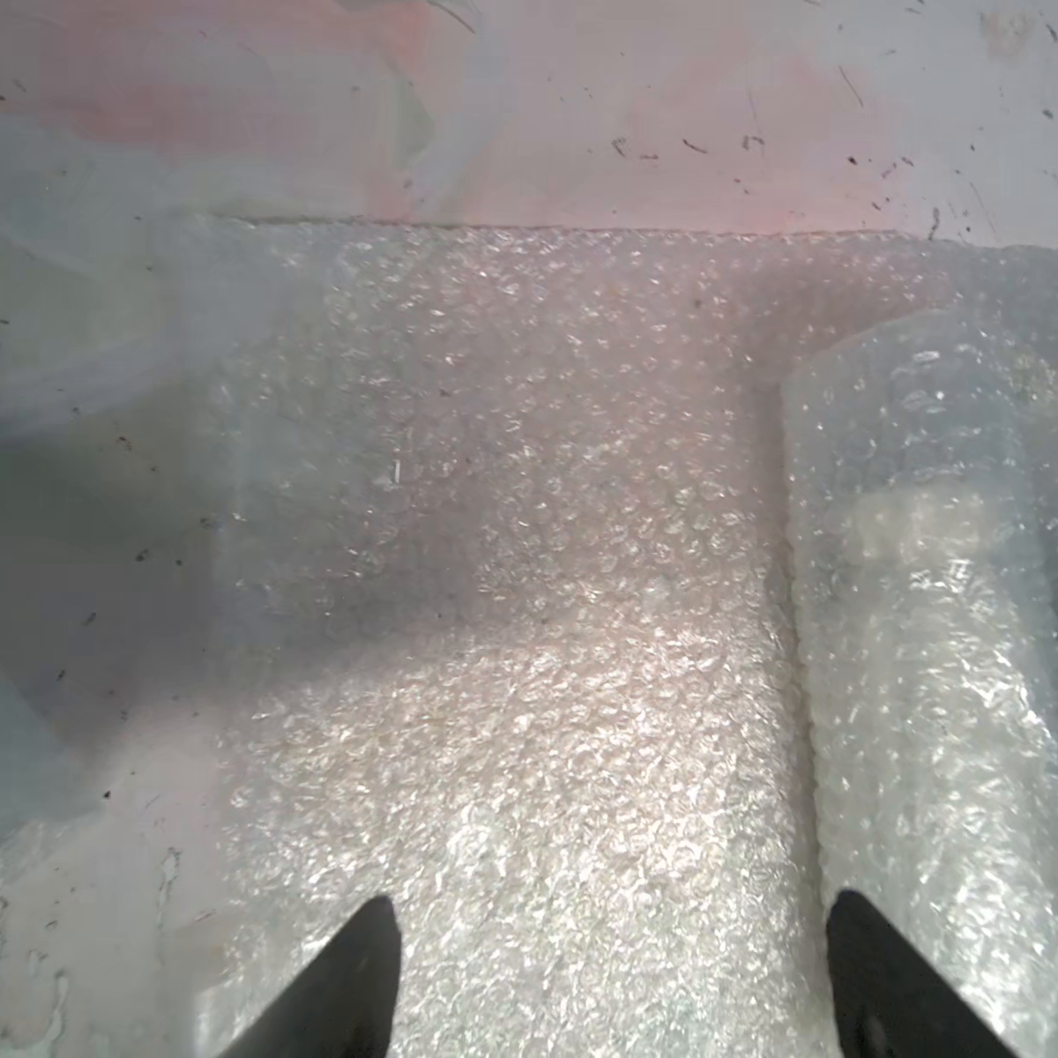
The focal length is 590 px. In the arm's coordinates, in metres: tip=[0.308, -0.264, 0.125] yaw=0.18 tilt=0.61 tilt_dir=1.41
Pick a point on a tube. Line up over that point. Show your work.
Tube: at (913, 541)
Going straight down, the gripper lands at: (542, 755)
Error right in the image ≈ 0.118 m
Error up in the image ≈ 0.066 m
Image right, in the arm's axes = (cos(yaw), sin(yaw)) = (cos(0.18), sin(0.18)) = (0.984, 0.179)
Image up, in the arm's axes = (-sin(yaw), cos(yaw)) = (-0.179, 0.984)
Move = error right × image right + error up × image up = 0.118 × (0.984, 0.179) + 0.066 × (-0.179, 0.984) = (0.104, 0.086) m
Goal = tip + move = (0.308, -0.264) + (0.104, 0.086) = (0.412, -0.178) m
Distance to move = √(0.104² + 0.086²) = 0.135 m
Already lined up (within 0.02 m)? 0.135 ≥ 0.02, so no
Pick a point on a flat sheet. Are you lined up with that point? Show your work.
Flat sheet: at (518, 569)
Going straight down, the gripper lands at: (542, 755)
Error right in the image ≈ -0.009 m
Error up in the image ≈ 0.058 m
Image right, in the arm's axes = (cos(yaw), sin(yaw)) = (cos(0.18), sin(0.18)) = (0.984, 0.179)
Image up, in the arm's axes = (-sin(yaw), cos(yaw)) = (-0.179, 0.984)
Move = error right × image right + error up × image up = -0.009 × (0.984, 0.179) + 0.058 × (-0.179, 0.984) = (-0.019, 0.055) m
Goal = tip + move = (0.308, -0.264) + (-0.019, 0.055) = (0.289, -0.209) m
Distance to move = √((-0.019)² + 0.055²) = 0.058 m
Lined up (within 0.02 m)? 0.058 ≥ 0.02, so no
